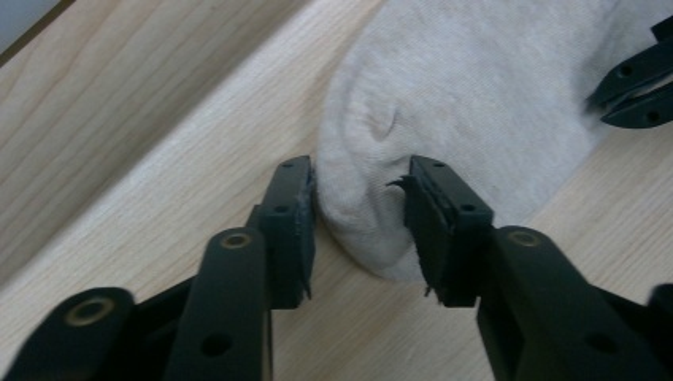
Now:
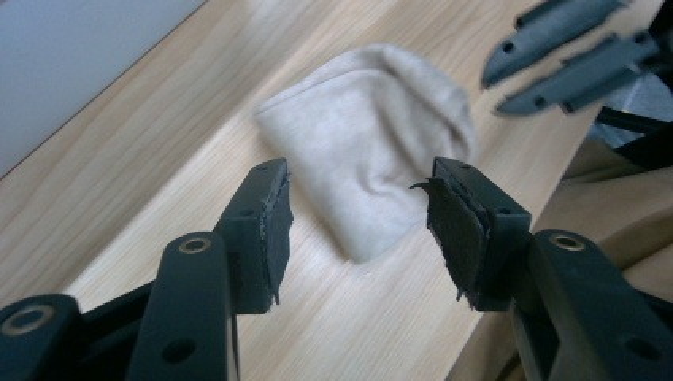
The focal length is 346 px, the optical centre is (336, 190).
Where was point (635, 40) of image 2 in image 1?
out of view
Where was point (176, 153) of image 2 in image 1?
[263, 17]
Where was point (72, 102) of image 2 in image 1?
out of view
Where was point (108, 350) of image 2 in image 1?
on the gripper
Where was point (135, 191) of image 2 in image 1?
[204, 66]
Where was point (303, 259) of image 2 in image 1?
hidden
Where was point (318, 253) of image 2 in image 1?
hidden
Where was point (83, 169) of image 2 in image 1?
[139, 26]
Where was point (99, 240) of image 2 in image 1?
[154, 129]
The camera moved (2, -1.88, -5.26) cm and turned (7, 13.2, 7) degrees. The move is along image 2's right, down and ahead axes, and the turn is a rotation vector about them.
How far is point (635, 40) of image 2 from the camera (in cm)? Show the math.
Same point in image 1: out of view, so can't triangulate
Depth ≈ 9.2 cm
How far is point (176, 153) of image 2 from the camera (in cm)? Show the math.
Same point in image 1: (263, 17)
Lens distortion: small
With the camera's turn undone = (263, 17) rotated by (-7, -13.2, -7) degrees = (161, 70)
Disparity in y = 70 - 153 = -83 px
Pixels from centre = 70 - 190 = -120 px
Depth = (focal length · move down - pixels from centre · move ahead) / disparity = (346 · (-1.88) - (-120) · (-5.26)) / (-83) = (-650.48 - 631.2) / (-83) = -1281.68 / (-83) = 15.4 cm
